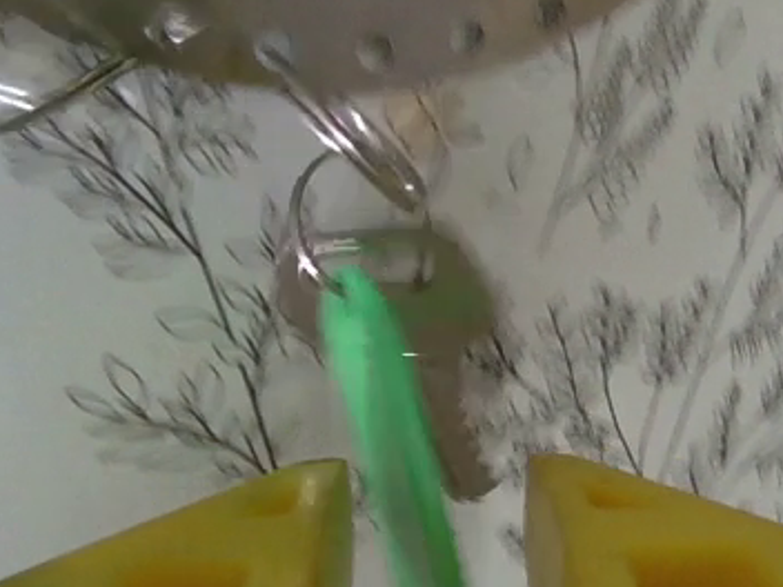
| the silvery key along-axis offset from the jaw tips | 0.03 metres |
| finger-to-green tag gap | 0.02 metres |
